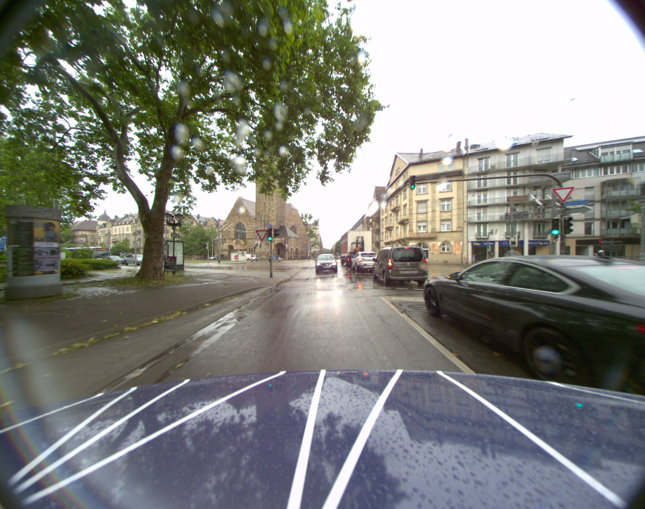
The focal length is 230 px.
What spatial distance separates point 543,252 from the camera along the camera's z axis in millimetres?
37545

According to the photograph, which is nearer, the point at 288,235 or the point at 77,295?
the point at 77,295

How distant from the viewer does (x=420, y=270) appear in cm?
945

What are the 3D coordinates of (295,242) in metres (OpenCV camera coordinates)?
(-8.82, -4.57, 69.47)

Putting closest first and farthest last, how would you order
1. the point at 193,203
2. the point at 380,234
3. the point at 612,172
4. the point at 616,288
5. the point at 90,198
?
the point at 616,288, the point at 90,198, the point at 193,203, the point at 612,172, the point at 380,234

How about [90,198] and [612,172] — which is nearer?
[90,198]

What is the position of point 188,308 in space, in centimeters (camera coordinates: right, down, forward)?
(-387, 148, 650)

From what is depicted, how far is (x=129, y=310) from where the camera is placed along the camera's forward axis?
6.20 m

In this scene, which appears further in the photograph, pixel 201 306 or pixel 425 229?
pixel 425 229

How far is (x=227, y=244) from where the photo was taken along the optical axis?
72.5m

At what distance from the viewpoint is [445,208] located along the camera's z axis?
4633cm

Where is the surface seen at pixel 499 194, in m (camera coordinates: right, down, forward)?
(28.57, -10.17, 36.85)

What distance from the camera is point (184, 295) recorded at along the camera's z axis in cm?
849

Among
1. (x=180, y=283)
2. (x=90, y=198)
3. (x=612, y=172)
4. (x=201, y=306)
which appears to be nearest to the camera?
(x=201, y=306)

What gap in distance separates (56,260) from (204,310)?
5.24m

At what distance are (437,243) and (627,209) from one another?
24153 mm

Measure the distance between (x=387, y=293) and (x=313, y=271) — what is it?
459 inches

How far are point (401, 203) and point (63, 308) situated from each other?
4921 cm

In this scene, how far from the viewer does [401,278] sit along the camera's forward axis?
9506mm

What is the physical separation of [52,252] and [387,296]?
435 inches

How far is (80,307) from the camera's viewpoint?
6.56m

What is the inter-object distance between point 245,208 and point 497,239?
66.6 meters

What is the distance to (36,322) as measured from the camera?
5.09 meters
